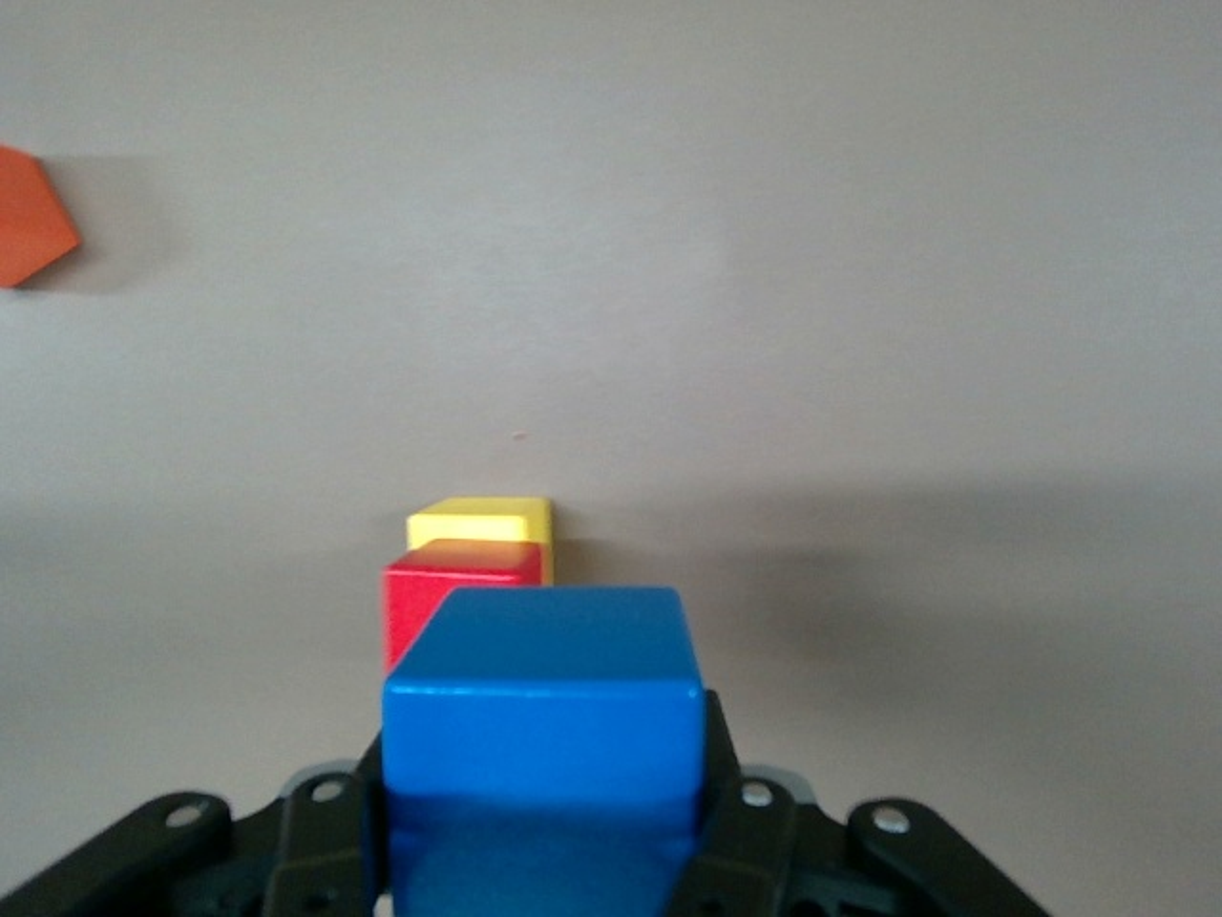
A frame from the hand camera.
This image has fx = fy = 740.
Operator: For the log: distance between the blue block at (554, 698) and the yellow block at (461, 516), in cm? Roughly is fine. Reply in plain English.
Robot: The blue block at (554, 698) and the yellow block at (461, 516) are 21 centimeters apart.
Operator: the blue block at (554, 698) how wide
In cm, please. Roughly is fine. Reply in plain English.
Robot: The real-world width of the blue block at (554, 698) is close to 5 centimeters.
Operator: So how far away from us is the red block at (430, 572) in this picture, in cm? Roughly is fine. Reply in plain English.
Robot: Along the camera's viewing axis, the red block at (430, 572) is 26 centimeters out.
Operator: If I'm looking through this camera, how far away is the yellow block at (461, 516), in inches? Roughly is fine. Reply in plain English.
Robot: Relative to the camera, the yellow block at (461, 516) sits at a depth of 12 inches.
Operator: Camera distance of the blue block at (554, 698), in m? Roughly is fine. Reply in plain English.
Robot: The camera sees the blue block at (554, 698) at a depth of 0.11 meters.
